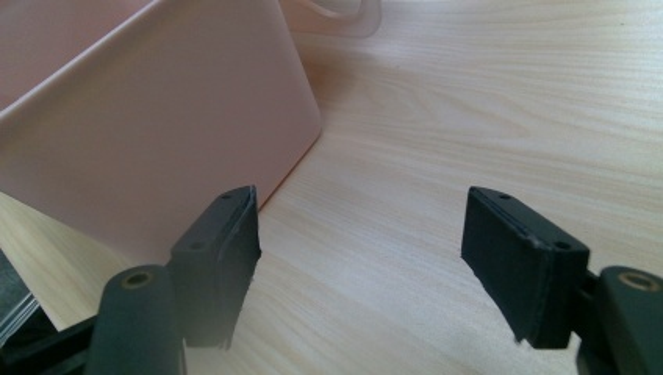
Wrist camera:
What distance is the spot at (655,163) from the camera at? Relative to the camera, the spot at (655,163) sits at a depth of 17.2 centimeters.
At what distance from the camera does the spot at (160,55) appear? From the viewpoint of this photo, the spot at (160,55) is 13.8 centimeters away.
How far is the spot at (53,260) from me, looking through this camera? The spot at (53,260) is at a depth of 26.8 centimeters.
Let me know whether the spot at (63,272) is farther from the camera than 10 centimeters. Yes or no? yes
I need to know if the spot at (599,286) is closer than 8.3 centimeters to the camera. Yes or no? yes
